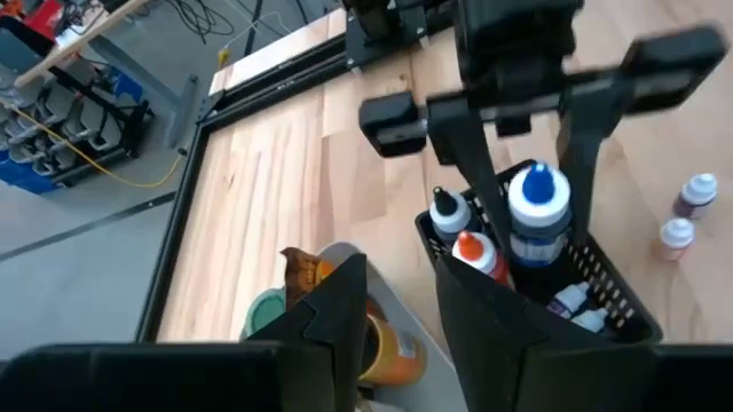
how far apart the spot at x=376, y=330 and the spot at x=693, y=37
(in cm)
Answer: Looks like 24 cm.
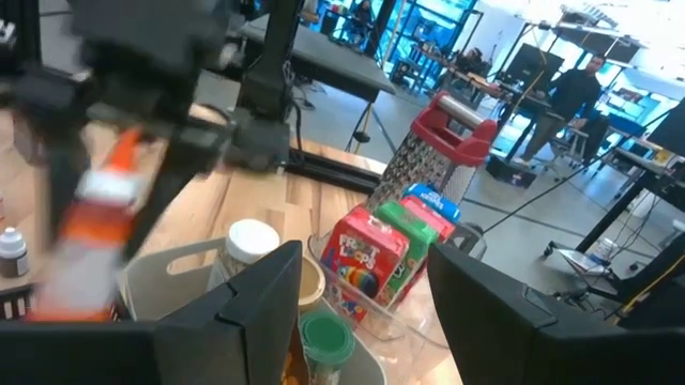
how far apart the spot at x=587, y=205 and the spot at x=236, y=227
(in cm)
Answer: Looks like 535 cm.
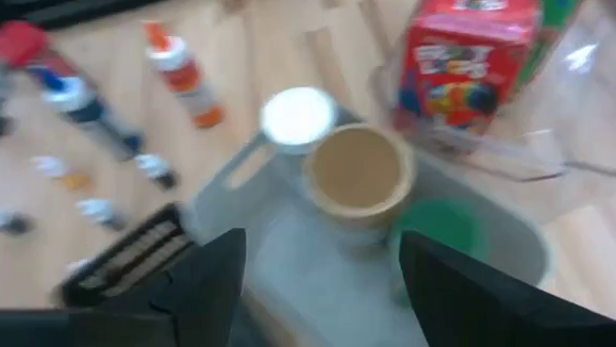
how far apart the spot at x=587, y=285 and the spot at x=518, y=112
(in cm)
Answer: Looks like 16 cm.
